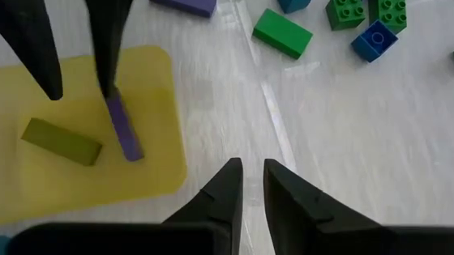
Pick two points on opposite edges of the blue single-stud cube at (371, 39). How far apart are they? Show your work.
Physical size ≈ 3.1 cm
Edges: (364, 32), (384, 51)
Apparent size = √((384 - 364)² + (51 - 32)²) = 28 px
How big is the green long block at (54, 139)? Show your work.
Physical size ≈ 7.2 cm
Edges: (26, 128), (97, 156)
Apparent size = √((97 - 26)² + (156 - 128)²) = 76 px
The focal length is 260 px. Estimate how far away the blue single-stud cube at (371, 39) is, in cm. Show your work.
Distance from the camera = focal length × physical size / apparent size = 260 × 3.1 / 28 = 28.8 cm
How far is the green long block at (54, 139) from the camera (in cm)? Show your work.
Distance from the camera = focal length × physical size / apparent size = 260 × 7.2 / 76 = 24.6 cm
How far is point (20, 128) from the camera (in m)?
0.277
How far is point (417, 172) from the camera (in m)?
0.292
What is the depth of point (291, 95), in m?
0.297
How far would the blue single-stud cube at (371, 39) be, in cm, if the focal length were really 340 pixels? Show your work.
Distance from the camera = focal length × physical size / apparent size = 340 × 3.1 / 28 = 37.6 cm
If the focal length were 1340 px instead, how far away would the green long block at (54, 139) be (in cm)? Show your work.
Distance from the camera = focal length × physical size / apparent size = 1340 × 7.2 / 76 = 126.9 cm
